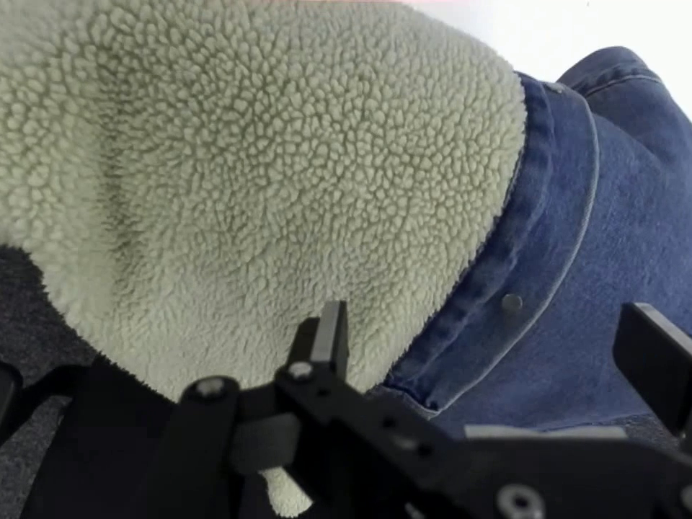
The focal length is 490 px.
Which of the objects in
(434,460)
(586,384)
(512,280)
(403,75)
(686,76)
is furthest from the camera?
(686,76)

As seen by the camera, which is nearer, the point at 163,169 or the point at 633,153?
the point at 163,169

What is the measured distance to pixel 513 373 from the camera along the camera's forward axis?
270mm

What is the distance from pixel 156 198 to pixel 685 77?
66.2cm

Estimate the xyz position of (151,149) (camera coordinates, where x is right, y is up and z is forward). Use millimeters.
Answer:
(-78, 45, 206)

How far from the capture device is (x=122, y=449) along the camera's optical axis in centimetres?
67.3

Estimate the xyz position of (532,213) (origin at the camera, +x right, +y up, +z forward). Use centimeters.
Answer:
(8.5, 2.1, 21.8)

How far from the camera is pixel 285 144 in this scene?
0.202 meters

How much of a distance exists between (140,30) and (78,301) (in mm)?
124

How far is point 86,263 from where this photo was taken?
22.5 centimetres

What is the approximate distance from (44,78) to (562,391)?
28.8 cm

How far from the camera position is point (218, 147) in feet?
0.669

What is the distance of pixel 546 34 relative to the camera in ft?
1.745

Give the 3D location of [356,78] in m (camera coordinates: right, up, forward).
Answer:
(0.004, 0.072, 0.196)

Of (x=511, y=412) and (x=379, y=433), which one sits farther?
(x=511, y=412)

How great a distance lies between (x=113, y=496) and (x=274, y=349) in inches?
20.79

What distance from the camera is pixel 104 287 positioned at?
0.244 metres

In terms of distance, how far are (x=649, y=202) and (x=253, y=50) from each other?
0.655ft

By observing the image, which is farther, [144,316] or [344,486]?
[144,316]

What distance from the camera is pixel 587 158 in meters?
0.229

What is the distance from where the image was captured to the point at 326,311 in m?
0.146

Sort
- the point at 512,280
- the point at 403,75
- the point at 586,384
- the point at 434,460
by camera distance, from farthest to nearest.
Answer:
the point at 586,384 > the point at 512,280 > the point at 403,75 > the point at 434,460

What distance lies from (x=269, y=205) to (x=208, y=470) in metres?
0.141
